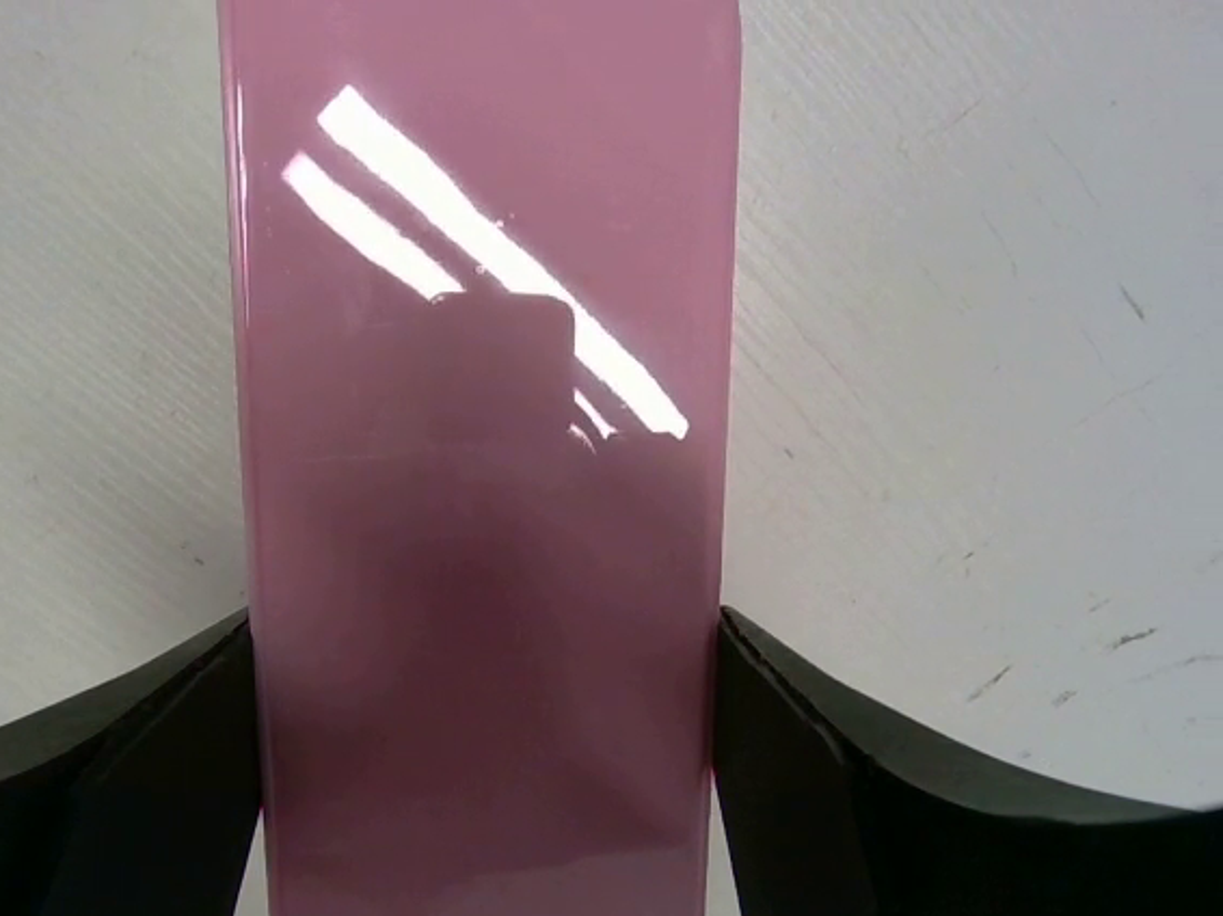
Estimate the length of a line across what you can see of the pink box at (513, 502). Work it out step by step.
Actual span ≈ 6.8 cm
Edge pixels: (249, 511), (722, 496)
Span in the image = √((722 - 249)² + (511 - 496)²) = 473 px
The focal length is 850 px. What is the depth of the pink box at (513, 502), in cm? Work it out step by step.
Distance from the camera = focal length · actual span / span in the image = 850 · 6.8 / 473 = 12.2 cm
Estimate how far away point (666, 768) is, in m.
0.13
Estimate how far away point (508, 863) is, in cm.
13.2
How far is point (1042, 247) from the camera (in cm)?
21.5
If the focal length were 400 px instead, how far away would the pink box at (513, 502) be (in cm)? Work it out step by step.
Distance from the camera = focal length · actual span / span in the image = 400 · 6.8 / 473 = 5.8 cm
